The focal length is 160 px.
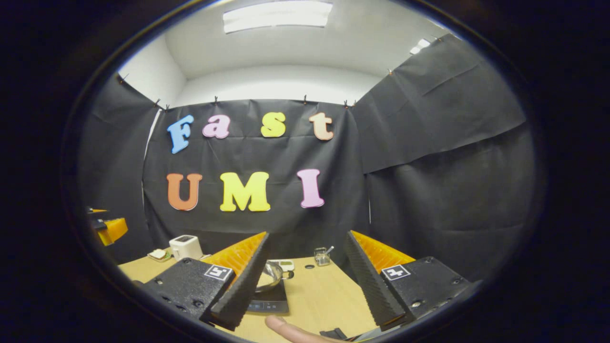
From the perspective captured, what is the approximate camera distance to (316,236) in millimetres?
1049

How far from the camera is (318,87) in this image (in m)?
1.819

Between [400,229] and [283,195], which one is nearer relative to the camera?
[400,229]

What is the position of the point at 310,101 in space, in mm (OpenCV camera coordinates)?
(40, -830, 1359)

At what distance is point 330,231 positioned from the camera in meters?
1.066

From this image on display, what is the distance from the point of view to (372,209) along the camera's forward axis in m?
1.042

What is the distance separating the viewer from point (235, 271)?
0.253ft

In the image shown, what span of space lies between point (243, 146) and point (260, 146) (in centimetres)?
13.9

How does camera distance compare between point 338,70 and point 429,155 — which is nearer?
point 429,155

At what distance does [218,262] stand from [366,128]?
1.288 metres

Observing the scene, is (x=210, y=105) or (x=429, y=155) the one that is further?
(x=210, y=105)

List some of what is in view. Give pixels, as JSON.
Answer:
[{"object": "pot", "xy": [269, 278]}, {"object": "toaster", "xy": [185, 247]}]

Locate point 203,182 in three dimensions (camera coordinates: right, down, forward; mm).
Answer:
(-787, 64, 983)

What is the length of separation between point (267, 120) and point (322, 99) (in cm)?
65.0

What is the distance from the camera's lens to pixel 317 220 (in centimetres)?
107.8

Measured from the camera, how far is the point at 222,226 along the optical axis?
941 millimetres

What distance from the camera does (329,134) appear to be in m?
1.256

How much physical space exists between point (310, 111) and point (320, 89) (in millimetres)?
850
